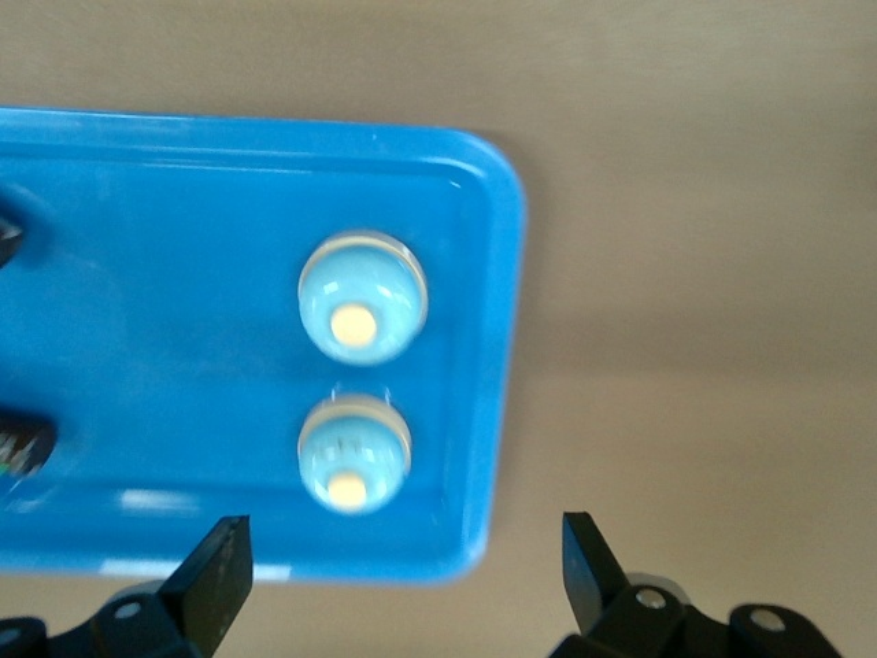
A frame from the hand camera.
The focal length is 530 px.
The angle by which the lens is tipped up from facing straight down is 25 degrees.
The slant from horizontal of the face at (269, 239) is 1 degree.
